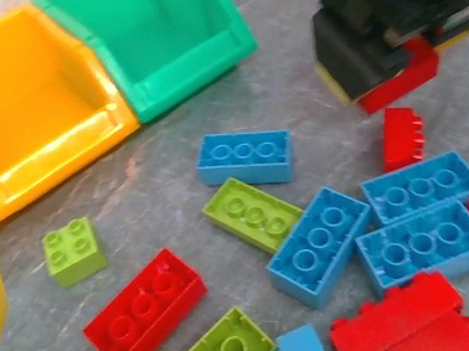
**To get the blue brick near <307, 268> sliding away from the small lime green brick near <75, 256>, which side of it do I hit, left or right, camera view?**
left

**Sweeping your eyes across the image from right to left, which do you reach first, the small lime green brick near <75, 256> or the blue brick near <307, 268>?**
the blue brick

